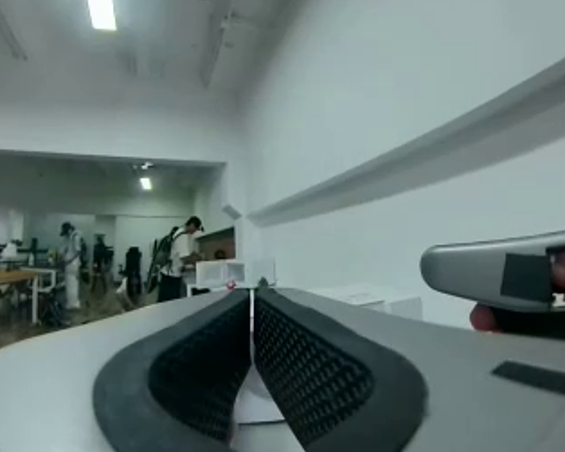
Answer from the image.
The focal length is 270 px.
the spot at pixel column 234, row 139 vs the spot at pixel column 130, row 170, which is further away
It would be the spot at pixel column 130, row 170.
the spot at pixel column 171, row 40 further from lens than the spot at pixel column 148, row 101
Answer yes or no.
no
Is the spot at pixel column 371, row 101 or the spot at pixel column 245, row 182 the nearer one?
The spot at pixel column 371, row 101, it seems.
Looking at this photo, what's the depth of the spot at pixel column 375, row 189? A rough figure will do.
Somewhere near 5 feet.
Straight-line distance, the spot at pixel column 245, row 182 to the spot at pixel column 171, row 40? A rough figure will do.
That's roughly 6 feet.
